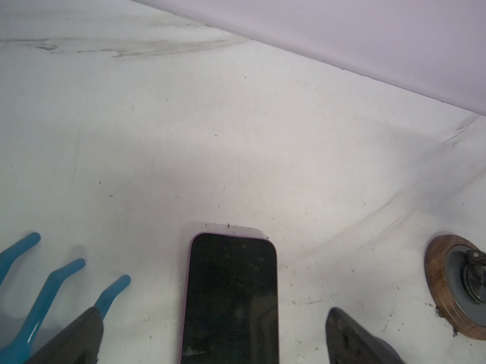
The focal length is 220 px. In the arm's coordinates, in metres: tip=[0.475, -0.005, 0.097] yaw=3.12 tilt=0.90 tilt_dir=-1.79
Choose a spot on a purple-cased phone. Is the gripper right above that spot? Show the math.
Purple-cased phone: at (231, 307)
Spot straight below the gripper: (194, 311)
Offset right in the image ~ 0.026 m
Offset up in the image ~ 0.002 m
Image right, in the arm's axes = (cos(yaw), sin(yaw)) = (cos(3.12), sin(3.12)) = (-1.000, 0.022)
Image up, in the arm's axes = (-sin(yaw), cos(yaw)) = (-0.022, -1.000)
Move = offset right * image right + offset up * image up = 0.026 * (-1.000, 0.022) + 0.002 * (-0.022, -1.000) = (-0.026, -0.001) m
Goal = tip + move = (0.475, -0.005) + (-0.026, -0.001) = (0.449, -0.006) m
Length of the move = sqrt((-0.026)**2 + (-0.001)**2) = 0.026 m
Lined up (within 0.02 m)? 0.026 >= 0.02, so no
